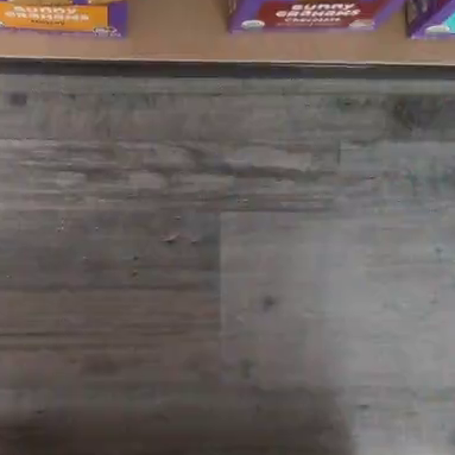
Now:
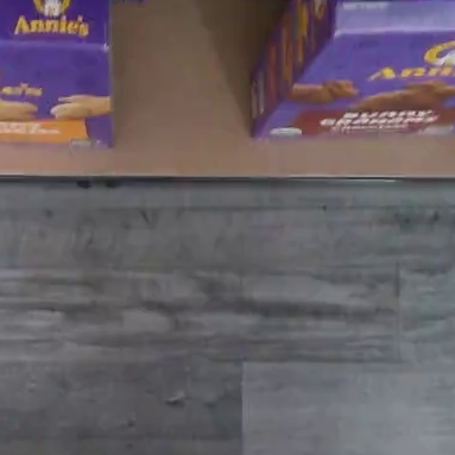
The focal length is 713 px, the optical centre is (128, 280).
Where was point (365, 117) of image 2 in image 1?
[307, 9]
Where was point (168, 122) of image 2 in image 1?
[166, 19]
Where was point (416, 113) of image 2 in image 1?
[343, 6]
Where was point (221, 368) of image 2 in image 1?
[204, 216]
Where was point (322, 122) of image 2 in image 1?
[277, 14]
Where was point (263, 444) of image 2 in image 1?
[235, 273]
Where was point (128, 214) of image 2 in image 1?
[134, 97]
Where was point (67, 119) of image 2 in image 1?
[96, 4]
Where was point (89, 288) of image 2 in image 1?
[104, 154]
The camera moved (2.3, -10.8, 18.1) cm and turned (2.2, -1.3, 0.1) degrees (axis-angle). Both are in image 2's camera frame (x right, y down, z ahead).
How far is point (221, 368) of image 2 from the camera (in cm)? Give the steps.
Match in image 1: (204, 216)
Lens distortion: small
With the camera's turn undone = (204, 216) rotated by (-2.2, 1.3, -0.1) degrees = (220, 243)
Disparity in y = 243 - 368 = -125 px
Pixels from centre = 243 - 280 = -37 px
Depth = (focal length * move down - pixels from centre * move ahead) / disparity = (713 * (-10.8) - (-37) * 18.1) / (-125) = (-7700.4 - (-669.7)) / (-125) = -7030.7 / (-125) = 56.2 cm
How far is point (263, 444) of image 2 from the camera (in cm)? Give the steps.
Match in image 1: (235, 273)
Lens distortion: small
With the camera's turn undone = (235, 273) rotated by (-2.2, 1.3, -0.1) degrees = (252, 300)
Disparity in y = 300 - 444 = -144 px
Pixels from centre = 300 - 280 = 20 px
Depth = (focal length * move down - pixels from centre * move ahead) / disparity = (713 * (-10.8) - 20 * 18.1) / (-144) = (-7700.4 - 362) / (-144) = -8062.4 / (-144) = 56.0 cm
